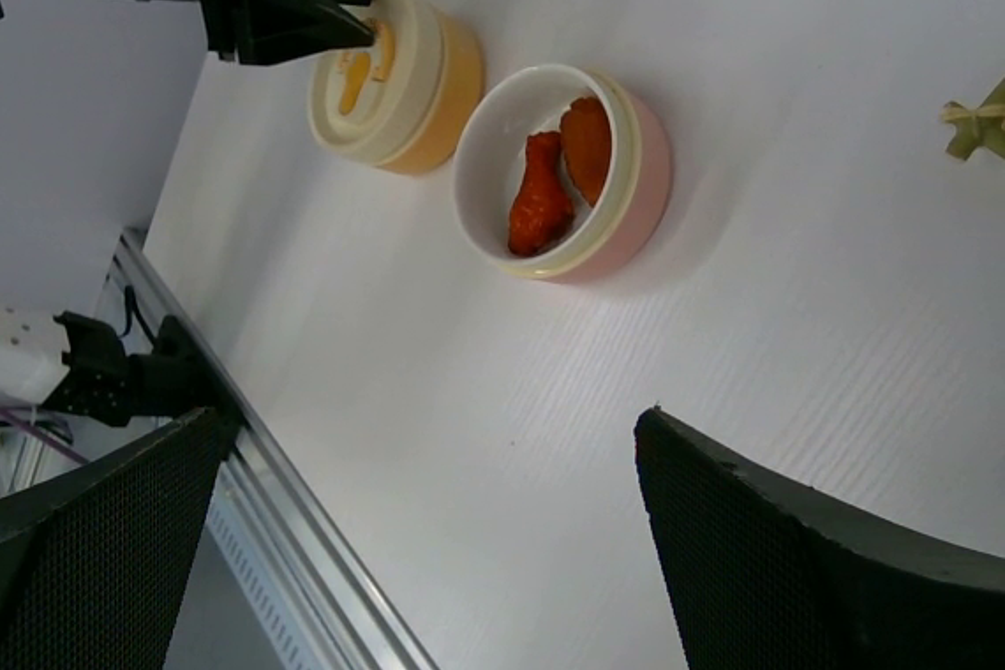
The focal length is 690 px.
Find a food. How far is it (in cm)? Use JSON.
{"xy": [540, 219], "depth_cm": 37.5}
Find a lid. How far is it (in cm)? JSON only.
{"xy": [372, 96], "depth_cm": 44.8}
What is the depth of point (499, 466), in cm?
42.8
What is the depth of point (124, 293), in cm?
85.7
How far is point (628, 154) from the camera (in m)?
0.336
